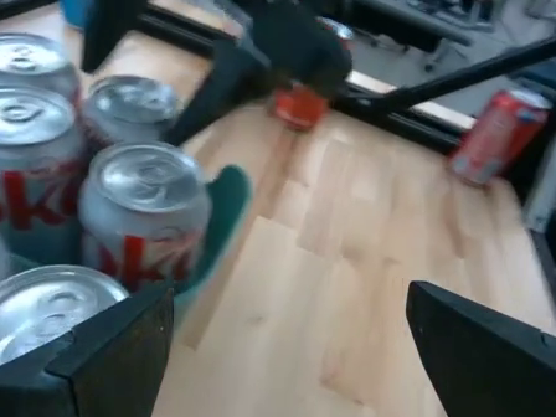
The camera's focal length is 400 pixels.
State whether the silver can at (47, 298) appears to the right or left of the fingertips in the image. Answer: left
one word, left or right: which side of the orange can at (298, 104) is the pale can at (130, 106) on in the picture? Answer: left
Keeping the gripper still, would the Diet Coke can at (144, 197) need to go left to be in line with it? (yes/no) Answer: no
To reach the silver can at (47, 298), which is stationary, would the pale can at (130, 106) move closer to the camera or farther from the camera? Answer: closer
